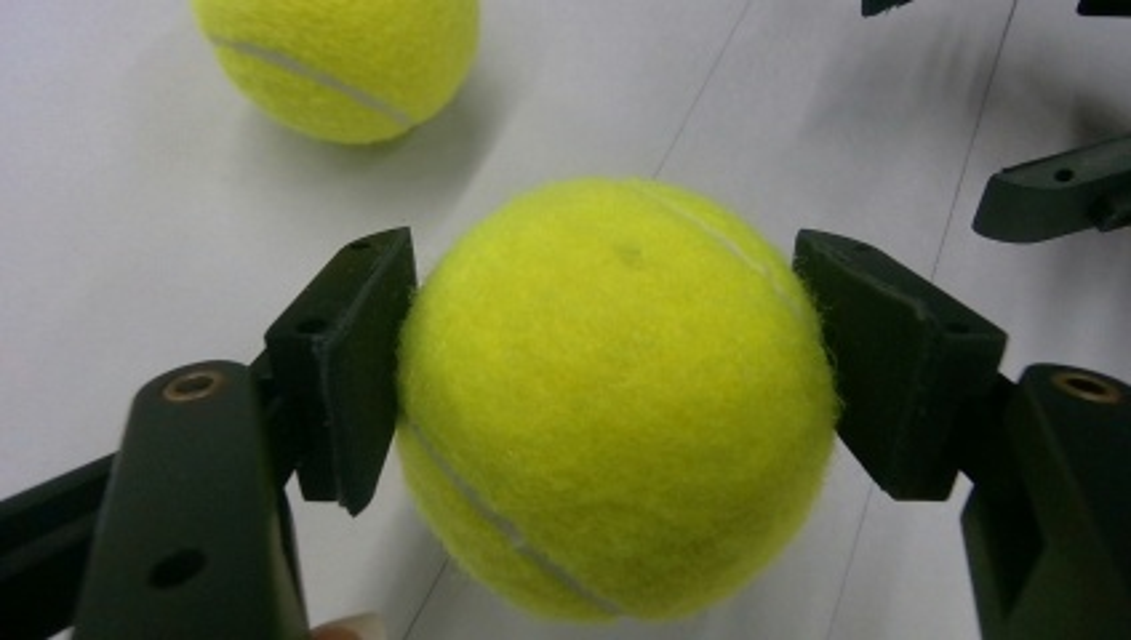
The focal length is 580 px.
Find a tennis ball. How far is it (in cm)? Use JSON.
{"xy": [617, 398], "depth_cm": 7.6}
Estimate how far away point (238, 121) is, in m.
0.166
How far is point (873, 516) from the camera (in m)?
0.155
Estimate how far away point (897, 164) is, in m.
0.198
